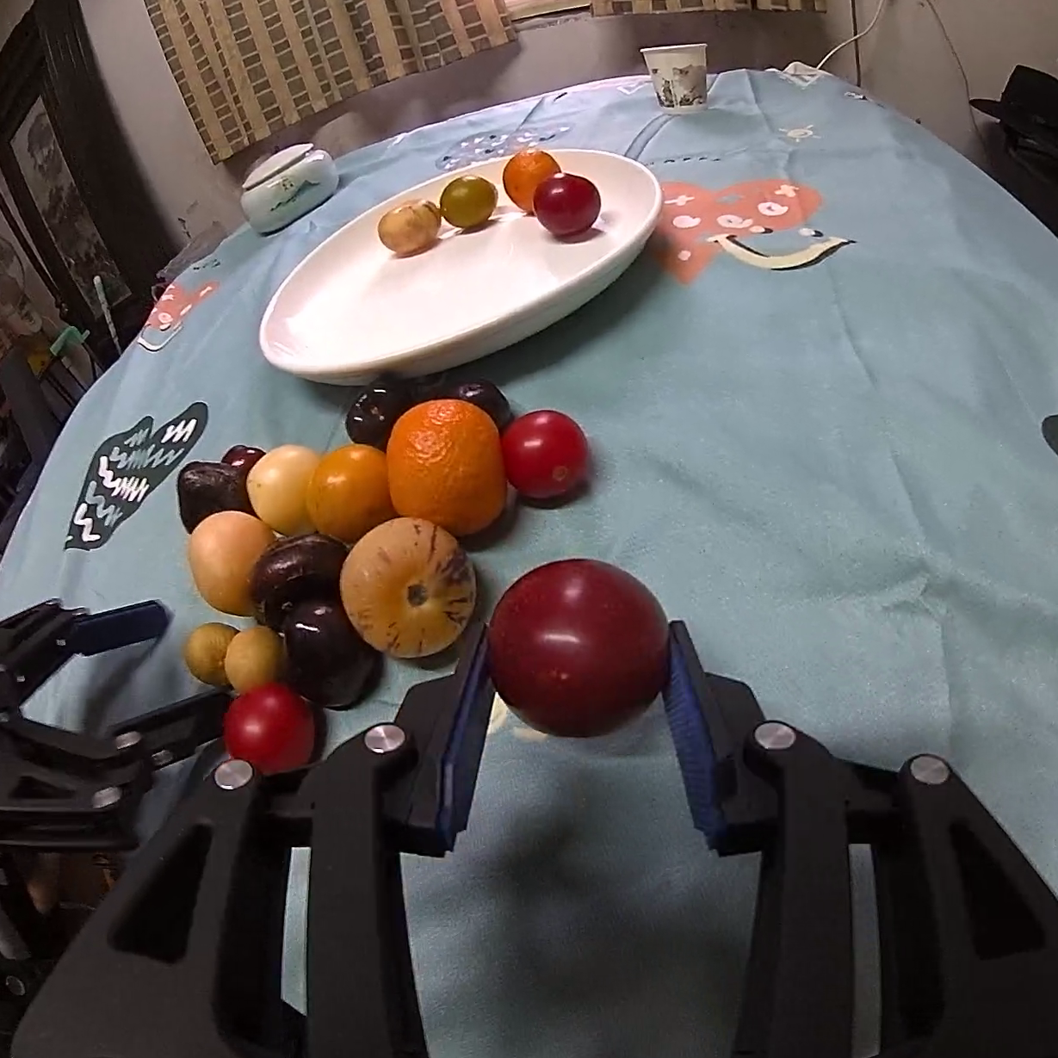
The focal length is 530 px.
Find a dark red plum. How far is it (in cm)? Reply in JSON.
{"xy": [577, 646], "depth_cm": 9.7}
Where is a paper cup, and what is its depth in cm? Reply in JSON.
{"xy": [677, 77], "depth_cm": 41.4}
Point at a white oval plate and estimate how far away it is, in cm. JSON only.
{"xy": [349, 329], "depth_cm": 28.8}
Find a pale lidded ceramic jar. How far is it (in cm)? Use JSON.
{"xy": [287, 187], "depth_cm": 48.5}
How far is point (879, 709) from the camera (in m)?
0.11
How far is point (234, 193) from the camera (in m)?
1.12
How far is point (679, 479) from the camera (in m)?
0.18
